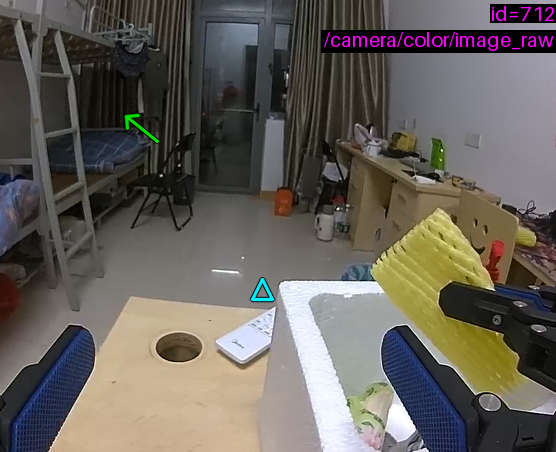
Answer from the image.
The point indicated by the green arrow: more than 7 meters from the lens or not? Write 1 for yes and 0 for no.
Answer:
0
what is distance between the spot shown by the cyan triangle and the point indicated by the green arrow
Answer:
2.48 meters
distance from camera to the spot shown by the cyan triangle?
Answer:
1.95 meters
